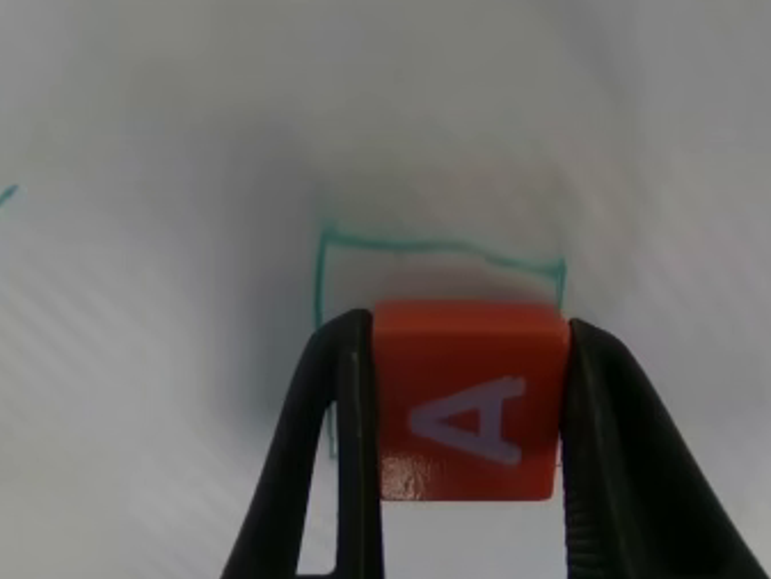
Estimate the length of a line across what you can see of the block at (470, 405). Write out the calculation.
Actual span: about 3.2 cm
Edges: (470, 300), (470, 500)
Span in the image = 500 - 300 = 200 px
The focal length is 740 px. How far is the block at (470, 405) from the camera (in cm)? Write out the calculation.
Distance from the camera = focal length * actual span / span in the image = 740 * 3.2 / 200 = 11.8 cm
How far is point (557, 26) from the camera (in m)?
0.107
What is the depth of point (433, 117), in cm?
11.2
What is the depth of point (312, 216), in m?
0.118
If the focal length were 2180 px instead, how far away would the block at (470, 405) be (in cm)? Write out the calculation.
Distance from the camera = focal length * actual span / span in the image = 2180 * 3.2 / 200 = 34.9 cm
